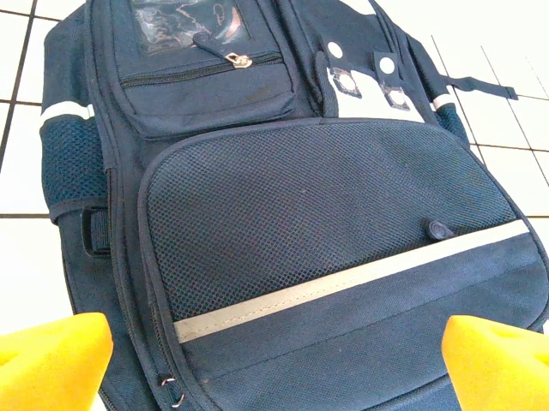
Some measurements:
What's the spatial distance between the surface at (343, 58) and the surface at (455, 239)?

16.4 cm

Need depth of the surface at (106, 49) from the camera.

22.5 cm

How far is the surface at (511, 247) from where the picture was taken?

21.6 cm

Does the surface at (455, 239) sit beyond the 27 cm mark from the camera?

no

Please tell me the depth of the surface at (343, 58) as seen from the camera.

27.2 cm

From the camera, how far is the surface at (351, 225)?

19.4 cm

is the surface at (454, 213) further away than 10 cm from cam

yes

